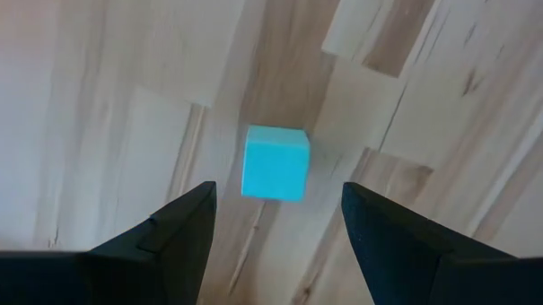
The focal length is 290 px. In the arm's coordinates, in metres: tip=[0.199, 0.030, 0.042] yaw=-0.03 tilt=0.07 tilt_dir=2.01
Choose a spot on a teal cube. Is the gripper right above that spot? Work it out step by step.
Teal cube: pixel (275, 164)
Spot straight below the gripper: (281, 171)
Offset right in the image ≈ -0.003 m
Offset up in the image ≈ 0.004 m
Image right, in the arm's axes = (cos(yaw), sin(yaw)) = (cos(-0.03), sin(-0.03)) = (1.000, -0.030)
Image up, in the arm's axes = (-sin(yaw), cos(yaw)) = (0.030, 1.000)
Move = offset right × image right + offset up × image up = -0.003 × (1.000, -0.030) + 0.004 × (0.030, 1.000) = (-0.003, 0.004) m
Target = tip + move = (0.199, 0.030) + (-0.003, 0.004) = (0.196, 0.034) m
Length of the move = √((-0.003)² + 0.004²) = 0.005 m
Lined up (within 0.02 m)? 0.005 < 0.02, so yes
